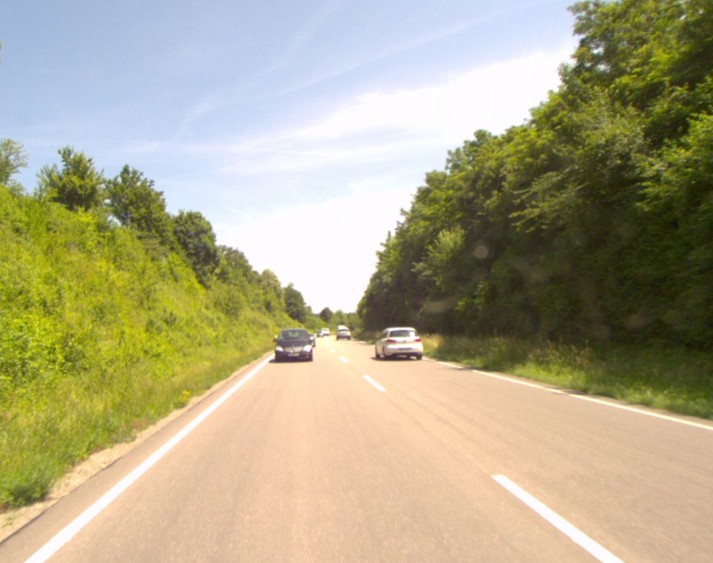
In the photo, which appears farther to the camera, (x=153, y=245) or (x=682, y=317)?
(x=153, y=245)

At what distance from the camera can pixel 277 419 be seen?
33.4 ft

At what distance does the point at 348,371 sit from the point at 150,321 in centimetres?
1736

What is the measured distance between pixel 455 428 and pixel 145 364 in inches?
681

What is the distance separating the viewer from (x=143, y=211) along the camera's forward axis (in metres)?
61.1

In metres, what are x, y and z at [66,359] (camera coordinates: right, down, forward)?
(-8.59, 2.29, 15.37)

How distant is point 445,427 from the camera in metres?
9.06

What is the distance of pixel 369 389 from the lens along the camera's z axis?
14541 millimetres

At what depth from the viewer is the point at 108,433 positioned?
8336 millimetres

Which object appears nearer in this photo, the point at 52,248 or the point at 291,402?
the point at 291,402

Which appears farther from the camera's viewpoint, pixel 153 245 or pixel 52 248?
pixel 153 245

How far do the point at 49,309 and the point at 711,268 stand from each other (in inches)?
779

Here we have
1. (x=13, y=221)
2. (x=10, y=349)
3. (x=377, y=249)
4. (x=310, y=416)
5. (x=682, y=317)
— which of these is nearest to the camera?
(x=310, y=416)

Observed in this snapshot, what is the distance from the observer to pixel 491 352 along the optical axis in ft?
77.2

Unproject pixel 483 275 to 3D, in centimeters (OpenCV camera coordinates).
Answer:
(807, -26, 3861)

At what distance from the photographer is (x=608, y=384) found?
47.5 ft

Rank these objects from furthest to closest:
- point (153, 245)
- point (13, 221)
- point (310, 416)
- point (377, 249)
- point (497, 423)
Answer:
1. point (377, 249)
2. point (153, 245)
3. point (13, 221)
4. point (310, 416)
5. point (497, 423)

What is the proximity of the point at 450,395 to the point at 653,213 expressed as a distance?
28.4 feet

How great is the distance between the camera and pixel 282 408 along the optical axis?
445 inches

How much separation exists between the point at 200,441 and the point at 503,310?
87.9 ft

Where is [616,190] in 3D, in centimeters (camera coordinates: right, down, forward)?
(839, -287, 2005)

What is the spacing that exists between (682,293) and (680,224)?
2276 mm

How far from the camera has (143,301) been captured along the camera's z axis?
34.8 metres
